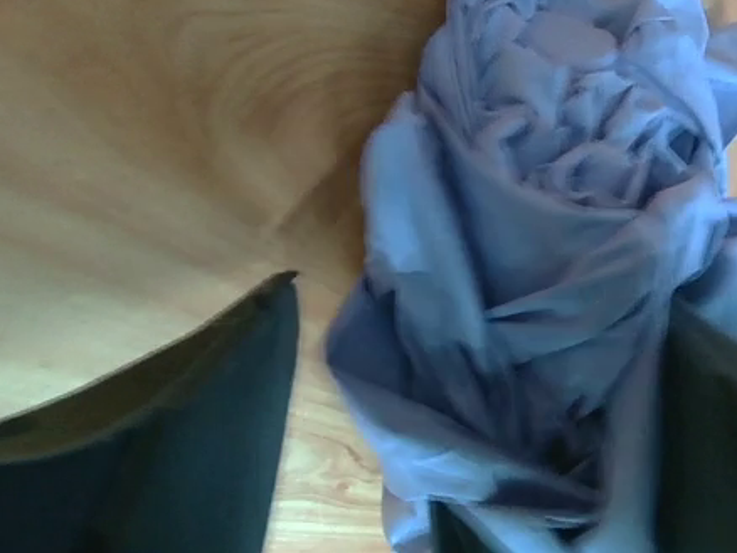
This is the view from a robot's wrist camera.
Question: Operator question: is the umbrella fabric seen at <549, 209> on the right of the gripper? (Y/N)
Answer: Y.

